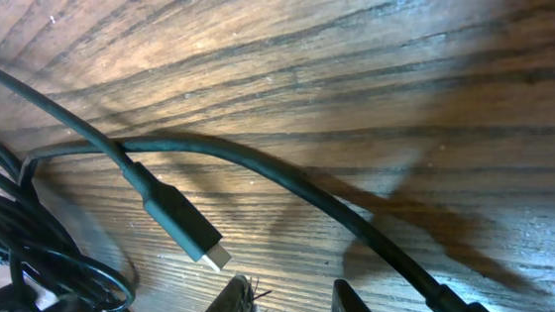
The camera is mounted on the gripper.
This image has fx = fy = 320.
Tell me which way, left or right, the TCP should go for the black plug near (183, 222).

left

